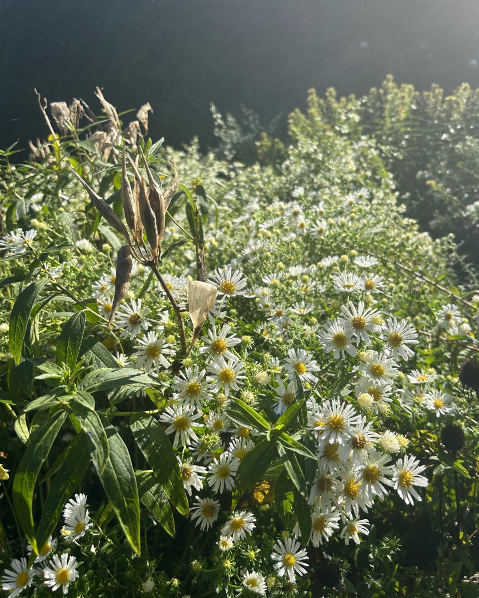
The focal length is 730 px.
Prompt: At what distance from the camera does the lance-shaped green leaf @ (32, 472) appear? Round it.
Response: 36 centimetres

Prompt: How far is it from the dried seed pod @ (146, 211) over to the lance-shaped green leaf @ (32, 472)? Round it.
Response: 14 centimetres

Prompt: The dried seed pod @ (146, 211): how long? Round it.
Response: 6 centimetres

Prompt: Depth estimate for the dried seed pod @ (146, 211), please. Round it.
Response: 39 centimetres

